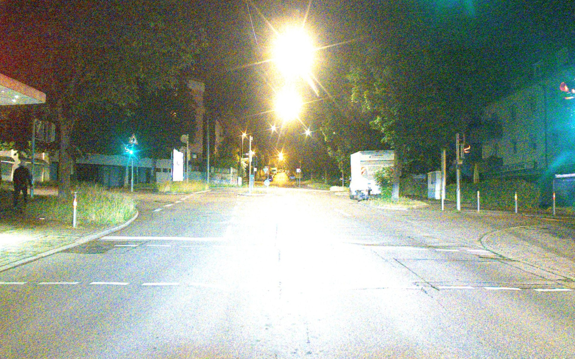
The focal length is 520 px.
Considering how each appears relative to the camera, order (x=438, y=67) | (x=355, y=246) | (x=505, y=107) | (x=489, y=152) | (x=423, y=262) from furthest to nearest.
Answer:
(x=489, y=152) → (x=505, y=107) → (x=438, y=67) → (x=355, y=246) → (x=423, y=262)

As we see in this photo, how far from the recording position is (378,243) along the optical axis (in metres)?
12.2

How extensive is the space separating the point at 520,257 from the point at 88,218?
1140 cm

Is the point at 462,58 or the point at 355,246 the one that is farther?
the point at 462,58

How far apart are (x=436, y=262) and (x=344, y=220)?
9.25 m

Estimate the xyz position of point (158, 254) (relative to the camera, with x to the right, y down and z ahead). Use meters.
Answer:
(-2.51, 1.39, 10.15)

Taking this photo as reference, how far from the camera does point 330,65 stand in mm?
43188

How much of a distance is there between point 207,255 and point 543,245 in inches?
293

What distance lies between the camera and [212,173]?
6985 cm

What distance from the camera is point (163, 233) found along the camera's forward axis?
13.9 m

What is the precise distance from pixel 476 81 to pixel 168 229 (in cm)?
1862

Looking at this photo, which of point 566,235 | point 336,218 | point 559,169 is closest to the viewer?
point 566,235

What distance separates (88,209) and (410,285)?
1136cm

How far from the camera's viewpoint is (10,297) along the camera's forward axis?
665 cm

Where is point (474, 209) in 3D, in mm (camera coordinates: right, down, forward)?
(8573, 1304, 23683)

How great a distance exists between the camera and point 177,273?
8324 millimetres

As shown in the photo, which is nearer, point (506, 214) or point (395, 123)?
point (506, 214)

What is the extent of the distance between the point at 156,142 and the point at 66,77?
30267 millimetres

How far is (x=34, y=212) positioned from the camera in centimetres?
1678

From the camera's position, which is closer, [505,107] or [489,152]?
[505,107]

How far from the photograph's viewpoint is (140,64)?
18845 mm

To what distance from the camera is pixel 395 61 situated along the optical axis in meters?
26.5

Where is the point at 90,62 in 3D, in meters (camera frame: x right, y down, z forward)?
(-6.66, -3.79, 17.64)
